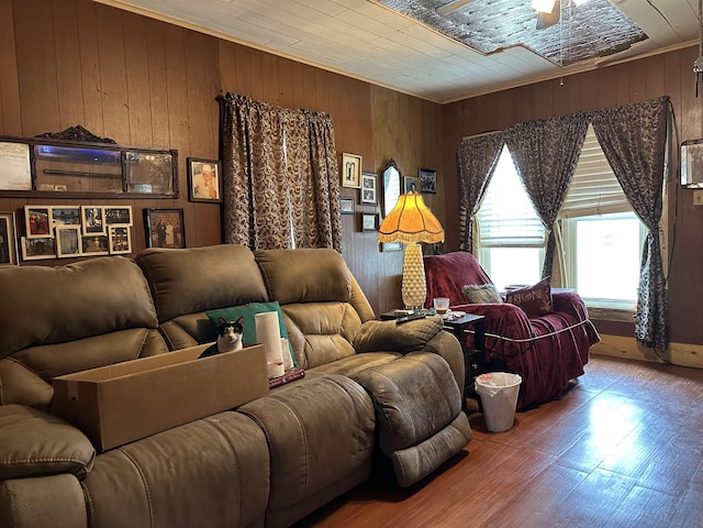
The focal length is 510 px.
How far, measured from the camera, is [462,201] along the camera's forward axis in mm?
5367

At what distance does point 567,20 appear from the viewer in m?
3.23

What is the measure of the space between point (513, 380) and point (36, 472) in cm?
242

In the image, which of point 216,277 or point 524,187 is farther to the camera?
point 524,187

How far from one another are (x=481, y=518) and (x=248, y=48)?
10.8 ft

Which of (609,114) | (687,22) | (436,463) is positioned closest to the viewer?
(436,463)

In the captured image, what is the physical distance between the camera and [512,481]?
91.0 inches

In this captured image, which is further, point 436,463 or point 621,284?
point 621,284

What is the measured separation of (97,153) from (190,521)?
215 centimetres

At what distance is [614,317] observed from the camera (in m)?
4.46

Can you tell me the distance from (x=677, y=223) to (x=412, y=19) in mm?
2702

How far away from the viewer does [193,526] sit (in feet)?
5.16

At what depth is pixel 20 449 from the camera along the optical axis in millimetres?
1322

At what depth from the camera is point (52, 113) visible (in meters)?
2.73

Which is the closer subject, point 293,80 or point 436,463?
point 436,463

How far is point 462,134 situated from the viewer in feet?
17.6

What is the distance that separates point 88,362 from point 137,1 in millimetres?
2145

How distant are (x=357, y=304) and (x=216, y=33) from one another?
6.74ft

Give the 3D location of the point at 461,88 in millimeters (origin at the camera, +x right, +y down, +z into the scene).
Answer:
(1092, -1733, 5039)

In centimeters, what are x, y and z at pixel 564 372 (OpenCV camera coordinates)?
(144, 73, 344)

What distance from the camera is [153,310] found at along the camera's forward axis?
2.32m

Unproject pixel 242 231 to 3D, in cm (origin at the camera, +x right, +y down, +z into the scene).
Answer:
(-75, -22, 350)

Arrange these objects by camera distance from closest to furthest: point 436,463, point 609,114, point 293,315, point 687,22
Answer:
point 436,463 → point 293,315 → point 687,22 → point 609,114
